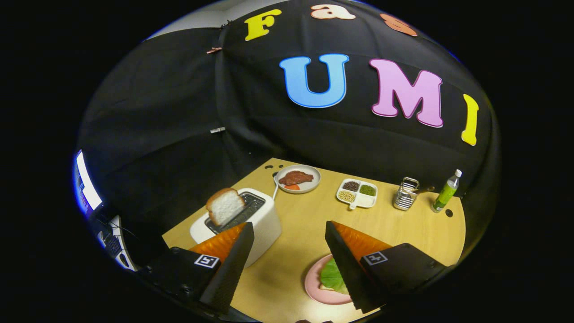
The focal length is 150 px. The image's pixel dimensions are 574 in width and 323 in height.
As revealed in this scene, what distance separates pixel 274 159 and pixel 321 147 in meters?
0.333

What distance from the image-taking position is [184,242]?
0.344 metres

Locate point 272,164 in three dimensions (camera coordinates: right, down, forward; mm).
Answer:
(-110, -22, 861)

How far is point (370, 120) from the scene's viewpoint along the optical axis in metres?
0.535

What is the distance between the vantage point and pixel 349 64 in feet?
1.423

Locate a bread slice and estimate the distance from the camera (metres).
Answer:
[224,206], 0.269 metres

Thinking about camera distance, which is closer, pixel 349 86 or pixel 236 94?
pixel 349 86

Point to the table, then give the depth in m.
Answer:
(403,228), 0.338 m

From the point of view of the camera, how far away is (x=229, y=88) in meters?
0.762

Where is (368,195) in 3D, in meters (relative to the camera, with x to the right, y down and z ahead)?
(0.296, 0.124, 0.500)

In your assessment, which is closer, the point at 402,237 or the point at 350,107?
the point at 402,237

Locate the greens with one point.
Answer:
(332, 276)

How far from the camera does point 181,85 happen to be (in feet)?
1.758

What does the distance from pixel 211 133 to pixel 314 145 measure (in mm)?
654

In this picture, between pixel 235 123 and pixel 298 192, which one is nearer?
pixel 298 192

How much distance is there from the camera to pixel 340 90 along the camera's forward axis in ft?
1.719

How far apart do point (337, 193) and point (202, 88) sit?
1004 mm

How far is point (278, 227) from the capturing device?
0.364m

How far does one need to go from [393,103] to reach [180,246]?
1.018m

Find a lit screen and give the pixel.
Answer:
(85, 181)

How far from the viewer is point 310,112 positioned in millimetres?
655

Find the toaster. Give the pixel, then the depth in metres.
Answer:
[265, 219], 0.294 metres

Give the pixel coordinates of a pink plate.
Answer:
(314, 286)
